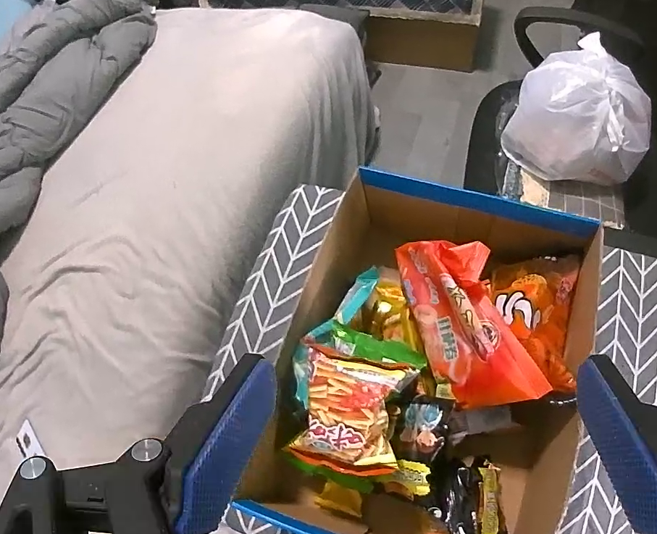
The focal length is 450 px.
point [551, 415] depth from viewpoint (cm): 33
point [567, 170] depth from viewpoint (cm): 63
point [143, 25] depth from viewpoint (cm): 119
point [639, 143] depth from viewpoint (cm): 59
